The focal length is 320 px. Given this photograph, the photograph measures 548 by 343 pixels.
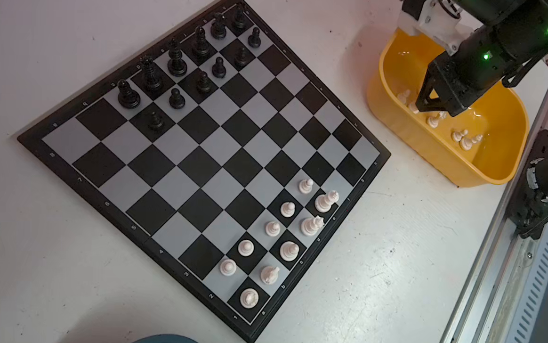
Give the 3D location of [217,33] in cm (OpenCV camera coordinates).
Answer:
(-6.1, -15.1, 40.9)

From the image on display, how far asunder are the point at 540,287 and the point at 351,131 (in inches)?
15.01

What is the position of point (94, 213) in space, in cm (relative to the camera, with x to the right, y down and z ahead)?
(-17.1, 4.1, 34.9)

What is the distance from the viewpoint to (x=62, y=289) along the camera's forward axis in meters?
0.325

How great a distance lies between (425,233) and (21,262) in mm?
442

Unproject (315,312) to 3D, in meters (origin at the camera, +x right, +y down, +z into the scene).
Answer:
(0.050, 0.153, 0.354)

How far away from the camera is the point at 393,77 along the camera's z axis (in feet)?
1.540

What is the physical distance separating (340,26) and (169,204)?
1.116 feet

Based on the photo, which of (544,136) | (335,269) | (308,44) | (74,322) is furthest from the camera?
(544,136)

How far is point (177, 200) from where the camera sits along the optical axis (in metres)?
0.350

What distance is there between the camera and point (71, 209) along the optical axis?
13.64 inches

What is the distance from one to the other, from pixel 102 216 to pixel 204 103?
0.491ft

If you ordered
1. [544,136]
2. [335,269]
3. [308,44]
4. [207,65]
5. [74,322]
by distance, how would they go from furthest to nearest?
[544,136] > [308,44] > [207,65] > [335,269] > [74,322]

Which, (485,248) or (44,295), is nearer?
(44,295)

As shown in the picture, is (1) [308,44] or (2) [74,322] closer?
(2) [74,322]

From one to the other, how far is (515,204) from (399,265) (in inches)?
9.55

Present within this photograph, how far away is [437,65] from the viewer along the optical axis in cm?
33.8

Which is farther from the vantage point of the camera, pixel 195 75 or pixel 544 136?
pixel 544 136

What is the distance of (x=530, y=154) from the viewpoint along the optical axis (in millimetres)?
491

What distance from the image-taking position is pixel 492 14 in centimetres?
26.5

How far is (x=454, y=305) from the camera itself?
38.6 cm

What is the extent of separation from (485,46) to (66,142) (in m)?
0.427

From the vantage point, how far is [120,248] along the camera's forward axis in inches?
13.48
